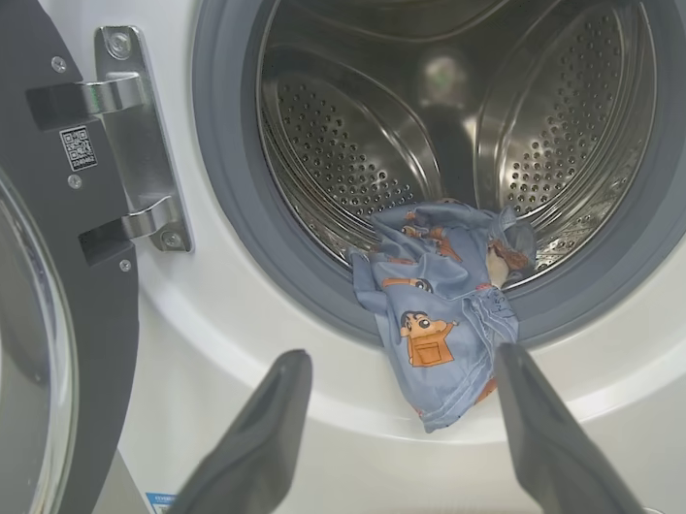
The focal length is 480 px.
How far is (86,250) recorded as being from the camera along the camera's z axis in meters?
0.293

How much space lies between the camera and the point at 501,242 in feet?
1.463

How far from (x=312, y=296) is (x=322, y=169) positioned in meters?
0.364

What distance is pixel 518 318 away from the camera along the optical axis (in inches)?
14.16

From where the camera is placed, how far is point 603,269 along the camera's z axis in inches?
12.92

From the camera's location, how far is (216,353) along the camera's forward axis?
386mm

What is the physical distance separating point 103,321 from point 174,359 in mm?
97

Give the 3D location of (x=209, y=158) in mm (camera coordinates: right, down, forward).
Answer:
(-85, -63, 333)

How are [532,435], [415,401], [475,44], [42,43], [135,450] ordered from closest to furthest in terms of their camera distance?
[532,435] → [42,43] → [415,401] → [135,450] → [475,44]

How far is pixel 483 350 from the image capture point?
0.349 meters

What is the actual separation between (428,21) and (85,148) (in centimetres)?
46.0

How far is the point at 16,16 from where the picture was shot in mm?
246

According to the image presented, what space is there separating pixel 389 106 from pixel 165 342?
1.403 feet

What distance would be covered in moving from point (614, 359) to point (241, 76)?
0.341 metres

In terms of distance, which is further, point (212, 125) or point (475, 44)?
point (475, 44)

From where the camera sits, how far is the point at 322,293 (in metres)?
0.368

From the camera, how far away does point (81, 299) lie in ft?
0.937

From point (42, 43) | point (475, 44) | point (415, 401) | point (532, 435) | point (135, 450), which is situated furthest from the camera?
point (475, 44)

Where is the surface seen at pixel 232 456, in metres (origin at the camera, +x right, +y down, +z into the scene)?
(-0.018, 0.034, 0.080)

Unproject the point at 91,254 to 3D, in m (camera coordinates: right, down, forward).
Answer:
(-0.142, 0.000, 0.295)

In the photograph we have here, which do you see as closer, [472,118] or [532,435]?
[532,435]

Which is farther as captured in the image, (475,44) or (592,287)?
(475,44)

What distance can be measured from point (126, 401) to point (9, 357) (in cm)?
9.6
